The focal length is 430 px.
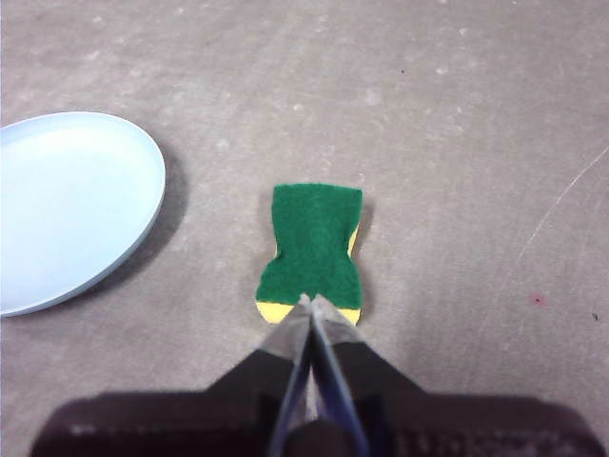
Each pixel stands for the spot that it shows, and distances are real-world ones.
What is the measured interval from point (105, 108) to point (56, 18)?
8.40 inches

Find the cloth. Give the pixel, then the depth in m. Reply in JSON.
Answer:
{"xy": [313, 249], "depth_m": 0.288}

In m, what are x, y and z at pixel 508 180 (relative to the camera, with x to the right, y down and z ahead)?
(0.166, -0.040, 0.364)

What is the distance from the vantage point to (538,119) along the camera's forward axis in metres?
0.407

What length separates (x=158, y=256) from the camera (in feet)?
1.072

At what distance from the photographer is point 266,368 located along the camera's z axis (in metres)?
0.088

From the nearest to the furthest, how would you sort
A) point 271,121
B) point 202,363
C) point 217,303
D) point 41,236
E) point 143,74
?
point 202,363 → point 217,303 → point 41,236 → point 271,121 → point 143,74

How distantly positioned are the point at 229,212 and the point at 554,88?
346mm

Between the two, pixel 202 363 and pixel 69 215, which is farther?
pixel 69 215

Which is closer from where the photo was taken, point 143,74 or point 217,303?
point 217,303

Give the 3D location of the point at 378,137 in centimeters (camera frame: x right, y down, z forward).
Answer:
(6.1, -8.4, 39.9)

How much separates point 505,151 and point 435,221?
0.106m

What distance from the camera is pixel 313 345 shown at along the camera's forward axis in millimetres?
114

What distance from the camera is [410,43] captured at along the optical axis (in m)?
0.489

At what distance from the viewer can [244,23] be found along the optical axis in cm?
52.3

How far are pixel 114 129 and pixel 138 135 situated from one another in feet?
0.094

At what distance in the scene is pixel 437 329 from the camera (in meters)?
0.288

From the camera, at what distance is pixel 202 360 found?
279 mm
